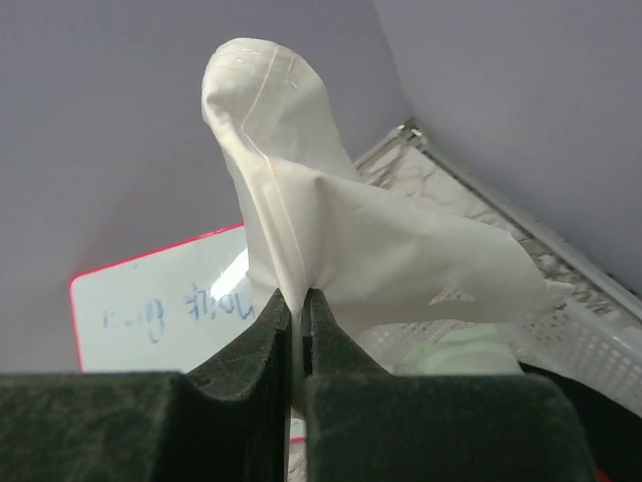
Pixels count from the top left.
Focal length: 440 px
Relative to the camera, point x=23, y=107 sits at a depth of 53.3 cm.
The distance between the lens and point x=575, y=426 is 3.2 cm.
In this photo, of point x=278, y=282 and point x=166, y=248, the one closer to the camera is point x=278, y=282.
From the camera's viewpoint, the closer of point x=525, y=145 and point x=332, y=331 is point x=332, y=331.
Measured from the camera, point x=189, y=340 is 61.3 cm away.
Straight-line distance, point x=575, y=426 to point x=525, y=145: 58.3 cm.
